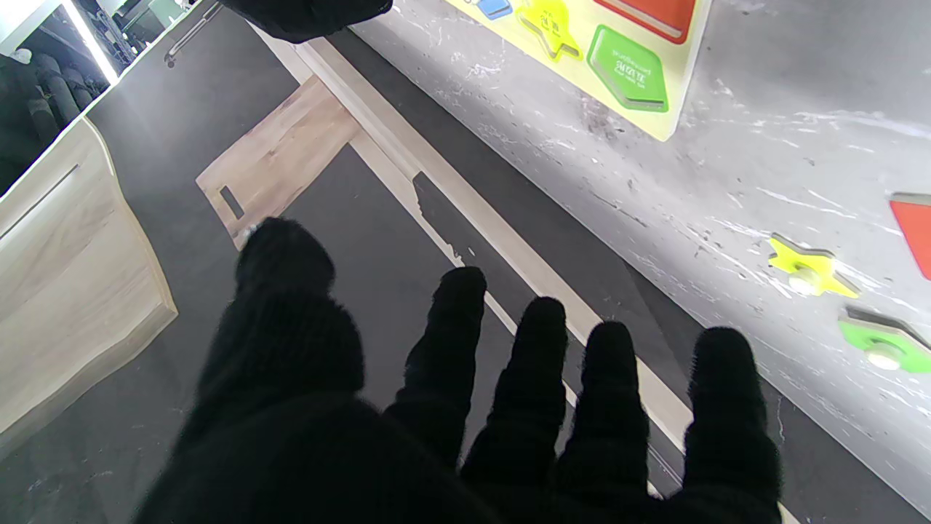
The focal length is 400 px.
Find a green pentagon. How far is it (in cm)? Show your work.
Location: (626, 68)
Opposite edges: (588, 51), (667, 95)
Span in pixels = √((667 − 588)² + (95 − 51)²) = 90 px
Actual span ≈ 4.4 cm
Depth = focal length × actual span ÷ span in pixels = 400 × 4.4 ÷ 90 = 19.6 cm
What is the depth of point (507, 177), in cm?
50.7
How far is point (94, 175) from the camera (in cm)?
68.7
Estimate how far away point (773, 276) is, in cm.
22.1
